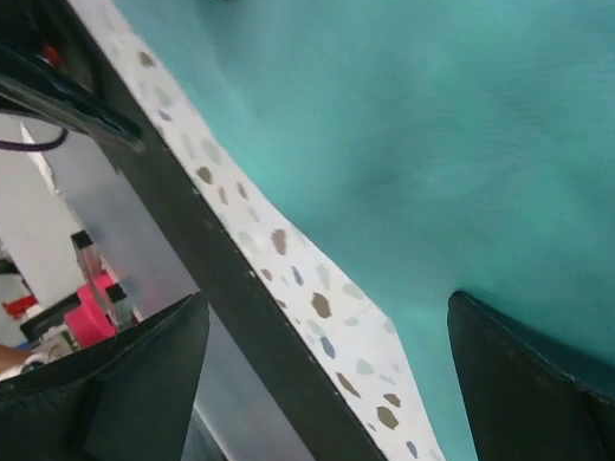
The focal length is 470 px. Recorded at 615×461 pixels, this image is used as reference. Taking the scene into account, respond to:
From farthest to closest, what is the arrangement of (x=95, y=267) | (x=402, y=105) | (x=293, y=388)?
(x=95, y=267) > (x=293, y=388) > (x=402, y=105)

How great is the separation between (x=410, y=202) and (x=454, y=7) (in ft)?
0.187

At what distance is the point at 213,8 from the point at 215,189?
124mm

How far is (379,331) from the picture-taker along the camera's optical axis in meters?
0.212

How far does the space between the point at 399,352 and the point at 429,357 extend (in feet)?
0.114

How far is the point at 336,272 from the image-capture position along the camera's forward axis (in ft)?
0.719

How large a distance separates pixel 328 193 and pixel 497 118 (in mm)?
75

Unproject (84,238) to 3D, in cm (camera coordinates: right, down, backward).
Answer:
(-36.7, 1.3, -78.3)

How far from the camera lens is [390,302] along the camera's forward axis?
175mm

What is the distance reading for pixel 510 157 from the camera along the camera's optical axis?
11.2 centimetres

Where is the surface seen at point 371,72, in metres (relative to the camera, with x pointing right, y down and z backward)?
(0.019, -0.045, -0.135)

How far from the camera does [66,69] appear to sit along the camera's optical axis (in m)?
0.382

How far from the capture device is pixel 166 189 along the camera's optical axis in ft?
1.158

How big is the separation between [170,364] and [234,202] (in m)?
0.168

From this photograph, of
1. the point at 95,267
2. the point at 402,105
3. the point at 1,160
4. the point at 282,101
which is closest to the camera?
the point at 402,105

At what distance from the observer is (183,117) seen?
0.277 metres

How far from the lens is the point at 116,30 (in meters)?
0.296

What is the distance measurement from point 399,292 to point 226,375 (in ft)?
1.124

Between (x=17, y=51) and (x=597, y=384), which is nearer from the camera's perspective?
(x=597, y=384)

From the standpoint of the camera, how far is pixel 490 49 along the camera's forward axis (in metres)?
0.103

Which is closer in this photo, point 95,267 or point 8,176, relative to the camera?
point 95,267

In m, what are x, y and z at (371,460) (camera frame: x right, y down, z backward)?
(0.041, 0.145, -0.285)

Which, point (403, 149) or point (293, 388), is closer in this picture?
point (403, 149)
